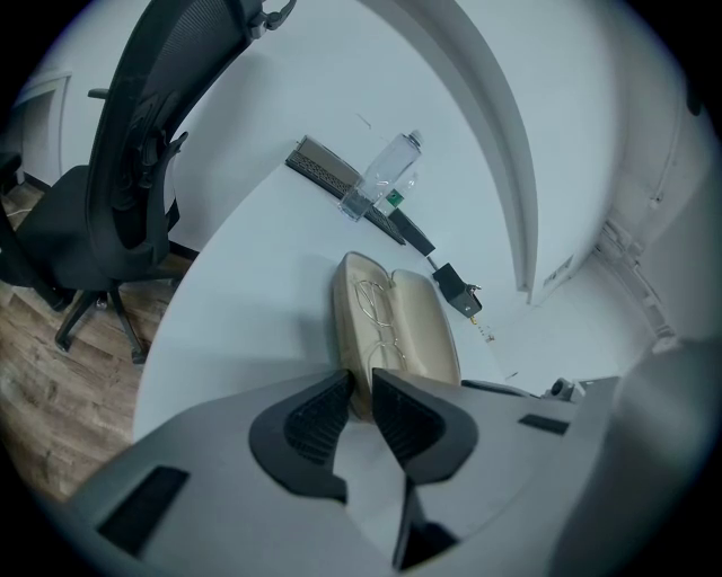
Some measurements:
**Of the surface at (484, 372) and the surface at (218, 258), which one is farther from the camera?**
surface at (484, 372)

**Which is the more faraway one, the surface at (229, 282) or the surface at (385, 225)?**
surface at (385, 225)

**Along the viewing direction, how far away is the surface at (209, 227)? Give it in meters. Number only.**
0.589

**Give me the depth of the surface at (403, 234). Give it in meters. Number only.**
0.702

